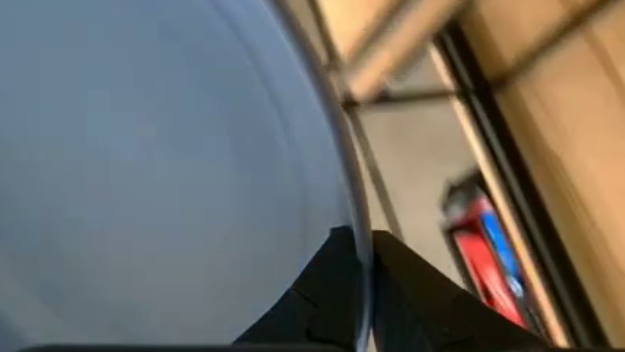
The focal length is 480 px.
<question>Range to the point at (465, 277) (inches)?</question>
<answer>about 41.3 in</answer>
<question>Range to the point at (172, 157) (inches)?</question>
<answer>about 5.5 in</answer>
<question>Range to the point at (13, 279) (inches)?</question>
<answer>about 7.0 in</answer>
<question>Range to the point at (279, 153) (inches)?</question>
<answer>about 4.7 in</answer>
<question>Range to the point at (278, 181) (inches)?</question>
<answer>about 4.8 in</answer>
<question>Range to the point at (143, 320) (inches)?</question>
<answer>about 6.5 in</answer>
